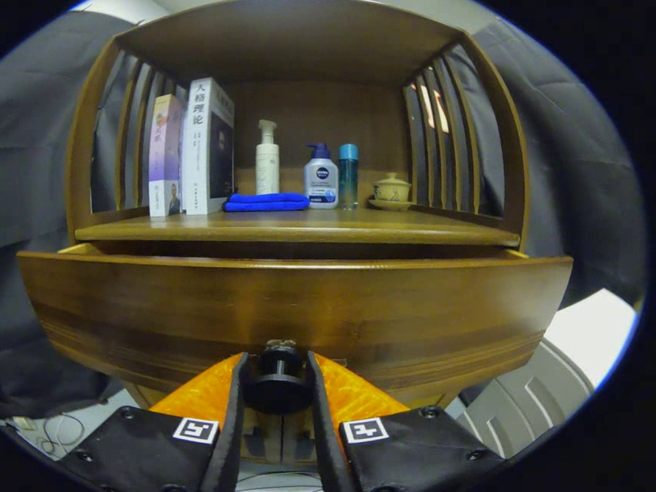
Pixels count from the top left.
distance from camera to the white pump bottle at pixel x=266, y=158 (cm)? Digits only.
42.3
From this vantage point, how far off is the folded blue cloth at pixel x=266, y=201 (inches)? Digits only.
15.0
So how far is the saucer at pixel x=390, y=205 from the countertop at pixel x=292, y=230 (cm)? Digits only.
30.6
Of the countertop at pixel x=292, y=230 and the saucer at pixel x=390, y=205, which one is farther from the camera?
saucer
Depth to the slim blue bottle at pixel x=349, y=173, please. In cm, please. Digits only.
45.3
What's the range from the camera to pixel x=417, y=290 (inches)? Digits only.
5.6
